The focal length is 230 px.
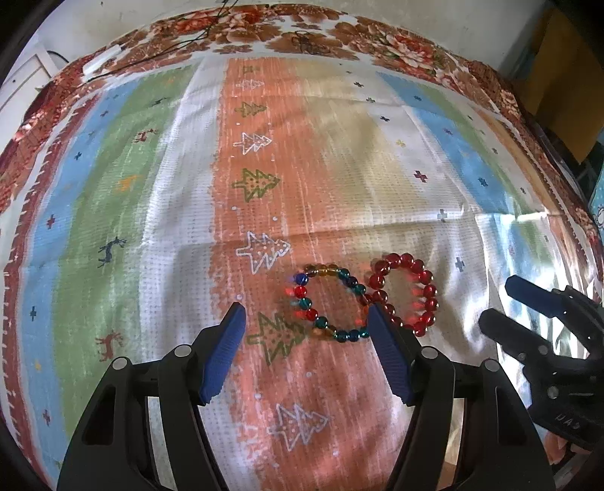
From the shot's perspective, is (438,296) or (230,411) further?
(438,296)

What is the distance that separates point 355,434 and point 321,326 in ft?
0.299

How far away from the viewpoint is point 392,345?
82 mm

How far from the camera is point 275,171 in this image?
0.712 ft

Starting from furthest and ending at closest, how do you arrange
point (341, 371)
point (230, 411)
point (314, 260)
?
point (314, 260)
point (341, 371)
point (230, 411)

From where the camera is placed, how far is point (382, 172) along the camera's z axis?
9.32 inches

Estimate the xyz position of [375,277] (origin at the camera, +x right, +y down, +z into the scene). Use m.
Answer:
(0.057, 0.022, 0.182)

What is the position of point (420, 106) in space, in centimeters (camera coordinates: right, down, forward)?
(22.3, -27.7, 34.8)

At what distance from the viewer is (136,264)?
0.154 meters

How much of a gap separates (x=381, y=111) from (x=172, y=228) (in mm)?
327

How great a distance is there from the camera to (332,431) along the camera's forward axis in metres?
0.129

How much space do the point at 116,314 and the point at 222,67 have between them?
1.368 ft

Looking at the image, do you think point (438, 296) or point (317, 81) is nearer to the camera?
point (438, 296)

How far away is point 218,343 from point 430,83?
0.728 metres

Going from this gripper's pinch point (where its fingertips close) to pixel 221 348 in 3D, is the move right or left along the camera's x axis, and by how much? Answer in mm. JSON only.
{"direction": "left", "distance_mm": 34}

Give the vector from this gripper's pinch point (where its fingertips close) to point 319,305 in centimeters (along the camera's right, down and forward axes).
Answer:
(1.1, 0.8, 4.1)

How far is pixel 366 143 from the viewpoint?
0.255 m

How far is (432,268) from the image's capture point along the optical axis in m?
0.197

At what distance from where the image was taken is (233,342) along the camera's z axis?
0.099 m

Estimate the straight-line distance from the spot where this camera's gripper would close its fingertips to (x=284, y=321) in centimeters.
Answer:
3.9

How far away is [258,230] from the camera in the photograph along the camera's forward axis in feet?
0.620

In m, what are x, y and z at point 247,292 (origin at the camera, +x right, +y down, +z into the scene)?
(-0.044, 0.032, 0.166)

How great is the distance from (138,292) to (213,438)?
4.85 inches

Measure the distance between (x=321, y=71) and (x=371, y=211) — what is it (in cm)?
32.4

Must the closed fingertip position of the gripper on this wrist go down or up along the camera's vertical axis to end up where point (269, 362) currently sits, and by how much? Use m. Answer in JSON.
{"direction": "down", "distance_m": 0.044}

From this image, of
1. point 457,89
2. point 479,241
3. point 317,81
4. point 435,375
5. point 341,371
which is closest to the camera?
point 435,375

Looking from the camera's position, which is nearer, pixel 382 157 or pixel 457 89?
pixel 382 157
